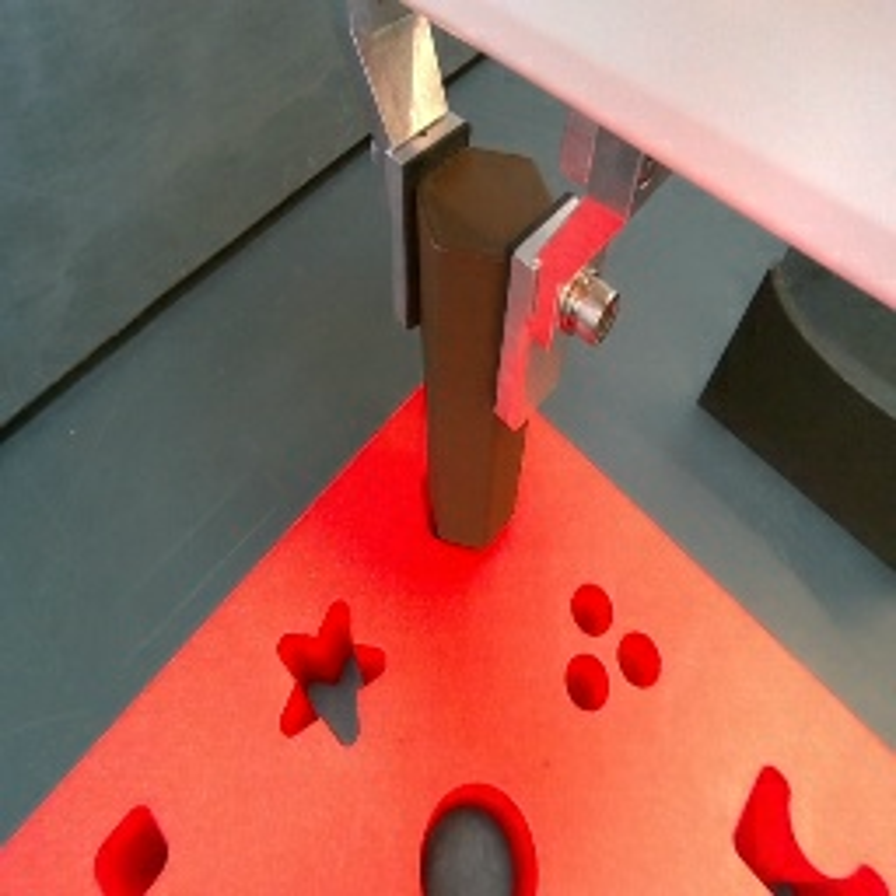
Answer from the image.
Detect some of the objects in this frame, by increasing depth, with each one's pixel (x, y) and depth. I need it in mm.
red board with holes: [579, 680], 200 mm
black curved block: [806, 376], 245 mm

